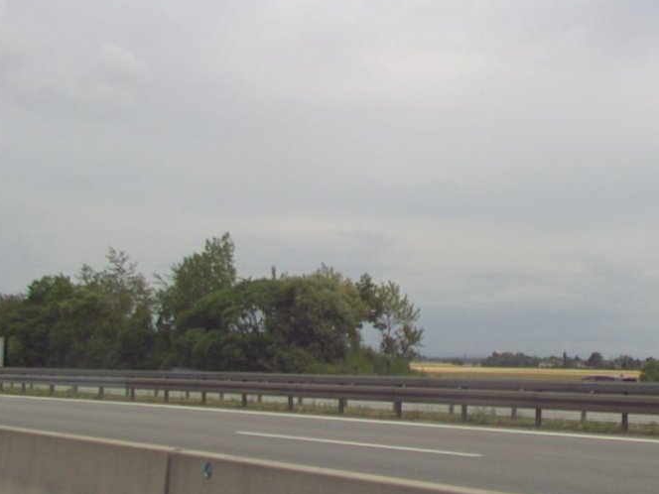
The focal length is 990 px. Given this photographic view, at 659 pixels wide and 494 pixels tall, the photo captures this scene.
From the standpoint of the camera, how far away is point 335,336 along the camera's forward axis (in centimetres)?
7010

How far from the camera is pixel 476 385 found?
20.7 m

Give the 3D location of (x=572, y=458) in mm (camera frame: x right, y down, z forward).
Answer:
(3547, 2991, 14038)

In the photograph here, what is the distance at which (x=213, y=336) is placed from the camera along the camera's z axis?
71.6 metres

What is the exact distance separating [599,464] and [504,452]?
208 cm

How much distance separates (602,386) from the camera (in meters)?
21.1

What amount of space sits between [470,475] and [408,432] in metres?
7.42

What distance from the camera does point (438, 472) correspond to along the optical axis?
12.5m

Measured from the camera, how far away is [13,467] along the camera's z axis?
843cm

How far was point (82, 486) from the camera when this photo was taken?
289 inches

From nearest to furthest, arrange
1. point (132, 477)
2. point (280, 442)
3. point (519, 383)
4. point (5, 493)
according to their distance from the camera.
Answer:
point (132, 477) → point (5, 493) → point (280, 442) → point (519, 383)

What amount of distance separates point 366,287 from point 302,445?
59.1 m

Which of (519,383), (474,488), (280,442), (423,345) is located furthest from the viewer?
(423,345)

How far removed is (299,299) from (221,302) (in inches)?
314

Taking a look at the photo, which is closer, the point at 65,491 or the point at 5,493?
the point at 65,491

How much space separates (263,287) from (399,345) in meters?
11.7

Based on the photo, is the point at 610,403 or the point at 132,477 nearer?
the point at 132,477

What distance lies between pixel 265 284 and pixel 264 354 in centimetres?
687

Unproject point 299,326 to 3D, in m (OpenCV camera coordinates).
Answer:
(-1.99, 5.44, 68.77)

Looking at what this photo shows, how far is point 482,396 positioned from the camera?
66.4 feet

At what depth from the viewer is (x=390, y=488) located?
11.0 metres

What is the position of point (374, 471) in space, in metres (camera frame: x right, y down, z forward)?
(0.60, 2.84, 12.66)

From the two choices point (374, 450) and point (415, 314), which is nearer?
point (374, 450)
